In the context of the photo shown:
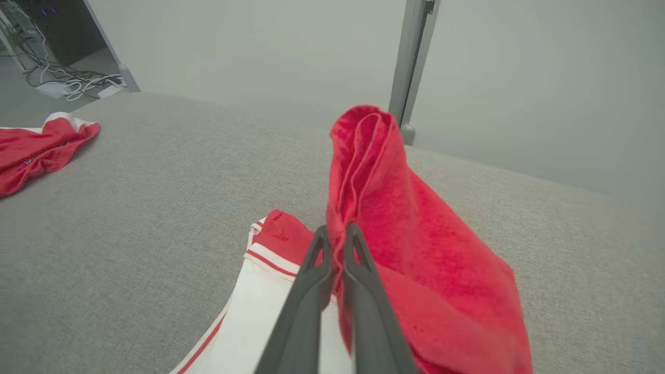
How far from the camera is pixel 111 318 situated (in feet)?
0.686

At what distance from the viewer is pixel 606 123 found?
469 mm

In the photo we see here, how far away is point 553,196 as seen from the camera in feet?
1.038

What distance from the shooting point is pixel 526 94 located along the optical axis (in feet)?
1.623

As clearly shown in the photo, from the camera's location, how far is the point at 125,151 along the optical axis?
1.157ft

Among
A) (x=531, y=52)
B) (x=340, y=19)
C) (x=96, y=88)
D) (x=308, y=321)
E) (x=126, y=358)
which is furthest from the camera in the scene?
(x=96, y=88)

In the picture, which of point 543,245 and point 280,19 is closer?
point 543,245

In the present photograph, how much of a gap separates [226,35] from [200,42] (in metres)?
0.103

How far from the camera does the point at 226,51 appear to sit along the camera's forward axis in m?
0.699

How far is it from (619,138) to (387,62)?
491 mm

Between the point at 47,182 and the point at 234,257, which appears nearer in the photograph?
the point at 234,257

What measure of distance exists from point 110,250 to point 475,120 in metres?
0.672

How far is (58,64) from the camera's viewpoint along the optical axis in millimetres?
1382

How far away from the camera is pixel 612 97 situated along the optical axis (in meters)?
0.439

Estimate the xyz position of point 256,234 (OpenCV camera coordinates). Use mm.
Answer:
(-75, 26, 256)

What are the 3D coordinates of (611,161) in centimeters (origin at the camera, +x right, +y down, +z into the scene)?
(58.5, -9.8, 51.0)

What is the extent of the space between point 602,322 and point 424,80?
0.513 metres
